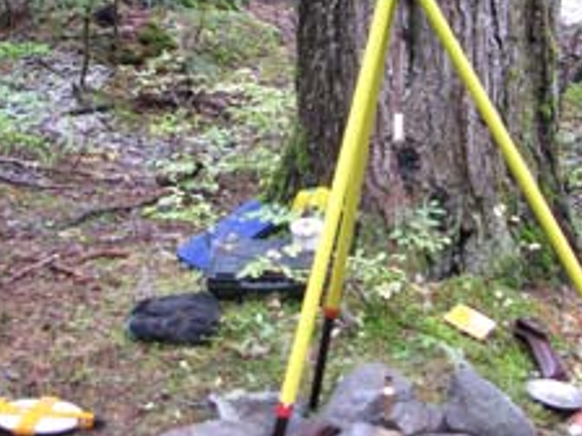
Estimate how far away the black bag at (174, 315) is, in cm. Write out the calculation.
Endpoints: (128, 316), (220, 316)
Actual span ≈ 28.2 cm
Span in the image = 220 - 128 = 92 px
Focal length ≈ 1180 px
Distance from the camera = focal length * actual span / span in the image = 1180 * 28.2 / 92 = 361.7 cm
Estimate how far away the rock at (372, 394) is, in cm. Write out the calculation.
Endpoints: (327, 420), (399, 372)
Actual span ≈ 22.3 cm
Span in the image = sqrt((399 - 327)^2 + (420 - 372)^2) = 87 px
Distance from the camera = focal length * actual span / span in the image = 1180 * 22.3 / 87 = 302.5 cm
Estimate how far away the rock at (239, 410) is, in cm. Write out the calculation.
Endpoints: (208, 400), (275, 409)
Actual span ≈ 17.7 cm
Span in the image = sqrt((275 - 208)^2 + (409 - 400)^2) = 68 px
Distance from the camera = focal length * actual span / span in the image = 1180 * 17.7 / 68 = 307.1 cm
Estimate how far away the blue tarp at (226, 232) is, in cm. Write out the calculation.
Endpoints: (181, 262), (277, 207)
Actual span ≈ 38.3 cm
Span in the image = sqrt((277 - 181)^2 + (262 - 207)^2) = 111 px
Distance from the camera = focal length * actual span / span in the image = 1180 * 38.3 / 111 = 407.2 cm
